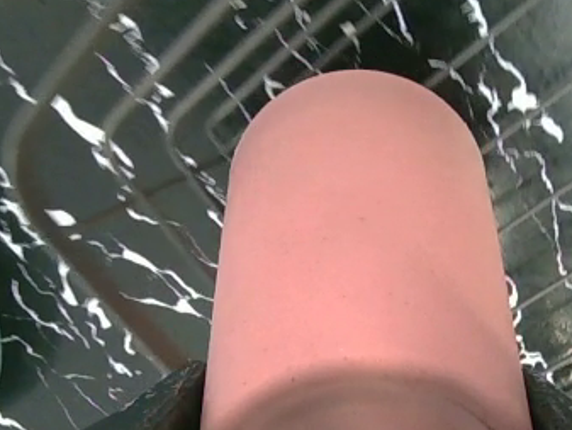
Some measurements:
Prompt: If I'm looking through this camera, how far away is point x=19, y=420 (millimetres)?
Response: 386 mm

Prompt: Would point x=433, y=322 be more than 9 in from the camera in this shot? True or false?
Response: False

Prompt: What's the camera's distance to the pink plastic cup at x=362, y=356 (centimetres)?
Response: 9.9 cm

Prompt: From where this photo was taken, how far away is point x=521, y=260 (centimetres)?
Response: 26.9 cm

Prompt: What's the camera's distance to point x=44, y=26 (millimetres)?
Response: 304 mm

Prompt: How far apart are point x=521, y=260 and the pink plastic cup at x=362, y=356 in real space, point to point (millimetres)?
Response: 192 mm

